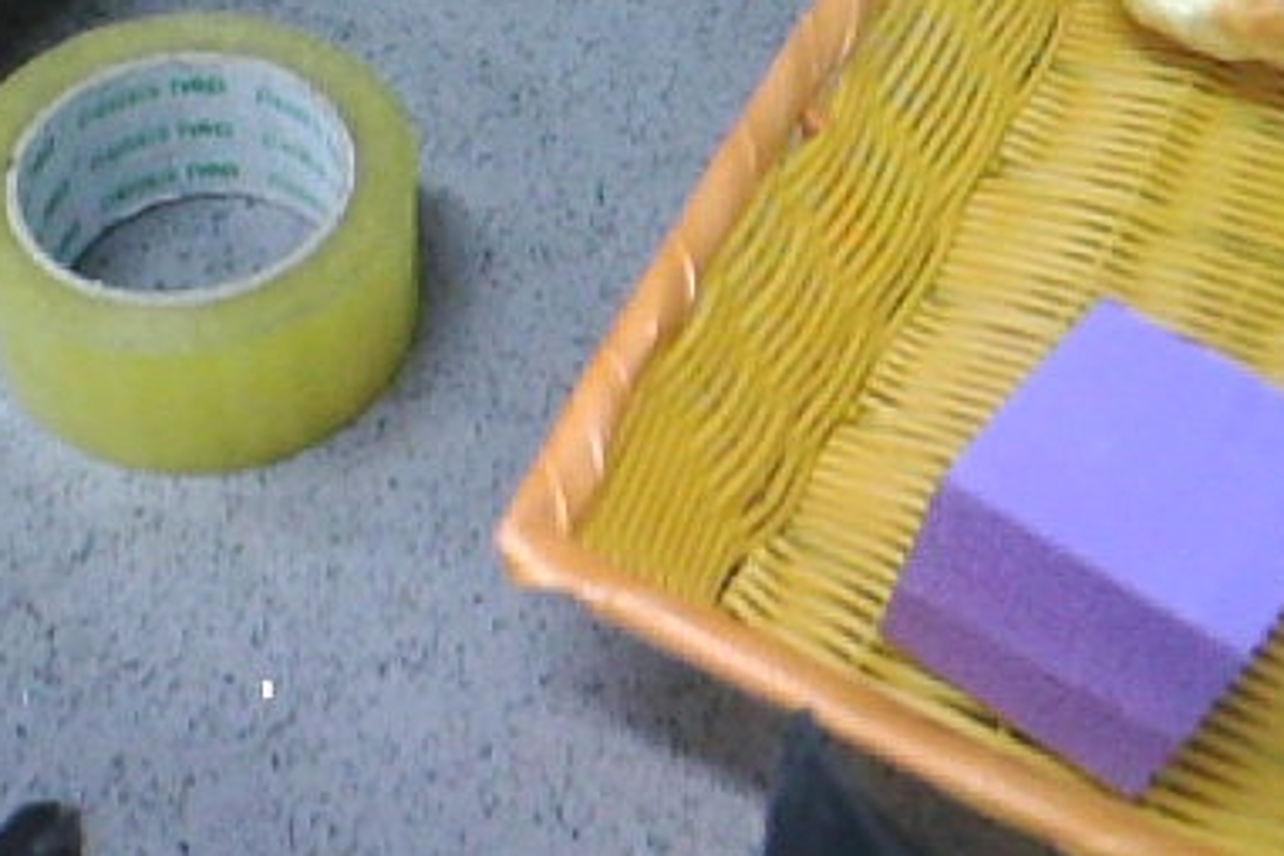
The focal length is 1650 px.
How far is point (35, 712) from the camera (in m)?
0.362
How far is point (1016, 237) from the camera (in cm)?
41.8
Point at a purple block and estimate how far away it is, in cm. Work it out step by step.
Pixel: (1137, 534)
Opposite edges: (997, 713), (1241, 365)
Size in the image = √((1241 - 997)² + (713 - 365)²) = 425 px
True size ≈ 8.1 cm
Distance from the camera = focal length · true size / size in the image = 1650 · 8.1 / 425 = 31.4 cm
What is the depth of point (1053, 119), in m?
0.440
